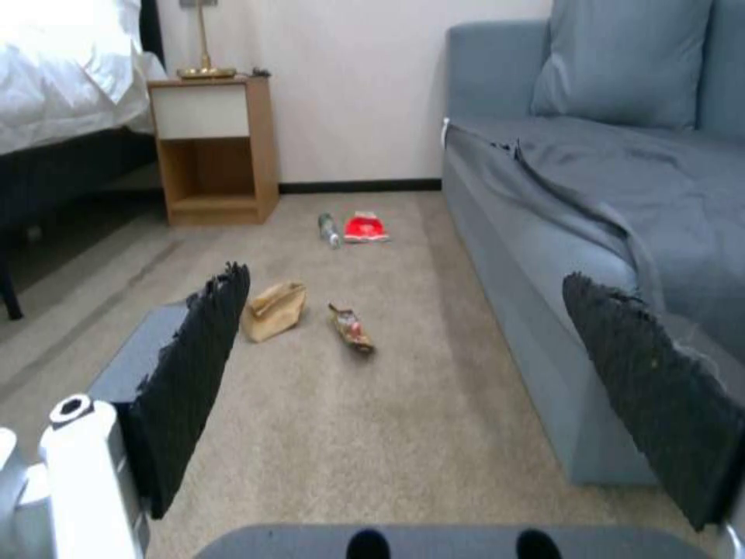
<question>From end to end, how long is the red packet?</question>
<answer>0.14 meters</answer>
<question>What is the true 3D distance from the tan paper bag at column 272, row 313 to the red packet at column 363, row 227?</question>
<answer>0.55 meters</answer>
